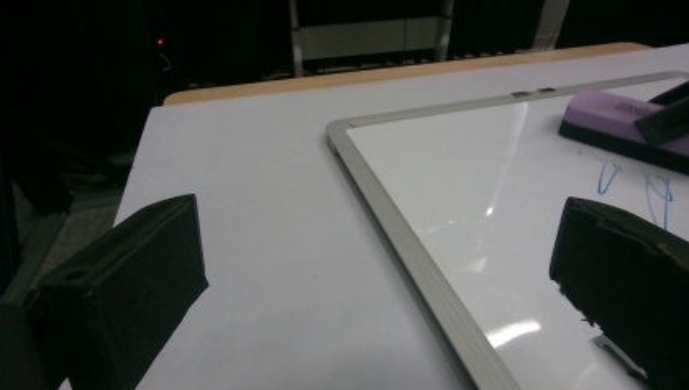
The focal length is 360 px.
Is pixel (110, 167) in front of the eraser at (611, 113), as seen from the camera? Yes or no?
no
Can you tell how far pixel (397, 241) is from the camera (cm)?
21.1cm, roughly.
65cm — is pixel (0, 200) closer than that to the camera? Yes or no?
no
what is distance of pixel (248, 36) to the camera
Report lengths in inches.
Looks like 69.0in.
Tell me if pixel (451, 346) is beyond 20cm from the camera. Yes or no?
no
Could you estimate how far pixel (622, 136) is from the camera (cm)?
Somewhere near 28.1cm.
